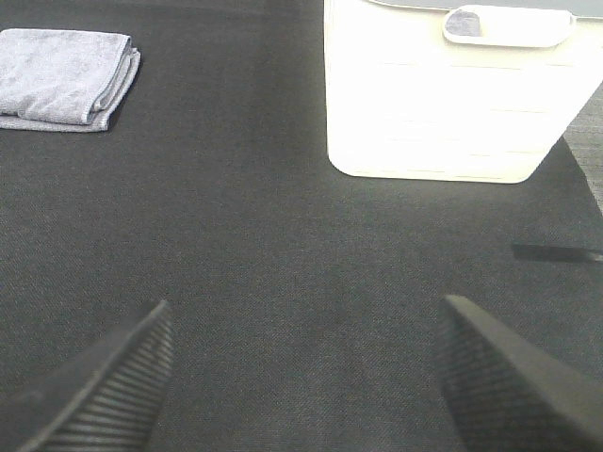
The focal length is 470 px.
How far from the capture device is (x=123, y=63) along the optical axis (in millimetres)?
570

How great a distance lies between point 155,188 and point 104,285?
11.0cm

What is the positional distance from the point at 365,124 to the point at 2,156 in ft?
1.18

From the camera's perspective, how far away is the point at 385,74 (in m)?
0.37

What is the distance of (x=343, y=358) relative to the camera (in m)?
0.36

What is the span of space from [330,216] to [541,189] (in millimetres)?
225

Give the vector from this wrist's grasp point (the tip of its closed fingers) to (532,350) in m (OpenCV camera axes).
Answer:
(0.043, -0.005, -0.031)

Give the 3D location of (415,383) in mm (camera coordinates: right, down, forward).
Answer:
(85, 130, 355)

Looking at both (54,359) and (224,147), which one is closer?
(54,359)

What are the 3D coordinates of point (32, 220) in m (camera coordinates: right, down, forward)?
(-0.241, 0.010, 0.427)

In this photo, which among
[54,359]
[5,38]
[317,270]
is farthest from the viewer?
[5,38]

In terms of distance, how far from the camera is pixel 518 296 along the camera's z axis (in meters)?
0.41

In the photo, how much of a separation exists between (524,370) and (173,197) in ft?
1.34

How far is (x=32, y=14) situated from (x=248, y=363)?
0.57m

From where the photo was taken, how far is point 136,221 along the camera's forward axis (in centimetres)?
43.3

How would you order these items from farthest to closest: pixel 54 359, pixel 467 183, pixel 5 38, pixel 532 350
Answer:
pixel 5 38, pixel 467 183, pixel 54 359, pixel 532 350

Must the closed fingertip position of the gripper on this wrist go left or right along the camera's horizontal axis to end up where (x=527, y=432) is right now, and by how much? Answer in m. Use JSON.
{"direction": "right", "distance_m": 0.037}

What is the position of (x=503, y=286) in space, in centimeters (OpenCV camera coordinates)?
(17.6, 6.7, 41.4)

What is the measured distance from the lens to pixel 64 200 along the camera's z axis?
445mm

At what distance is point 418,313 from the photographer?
0.39 m

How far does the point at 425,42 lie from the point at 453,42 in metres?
0.02

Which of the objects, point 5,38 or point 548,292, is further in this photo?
point 5,38

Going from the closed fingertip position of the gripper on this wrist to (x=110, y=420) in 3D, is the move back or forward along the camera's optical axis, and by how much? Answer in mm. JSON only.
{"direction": "back", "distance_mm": 36}

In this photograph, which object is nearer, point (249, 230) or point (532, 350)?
point (532, 350)

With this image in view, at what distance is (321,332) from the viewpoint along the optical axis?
1.233 ft

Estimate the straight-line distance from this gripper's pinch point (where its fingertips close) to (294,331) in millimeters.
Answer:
263

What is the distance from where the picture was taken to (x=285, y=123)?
53.2 centimetres
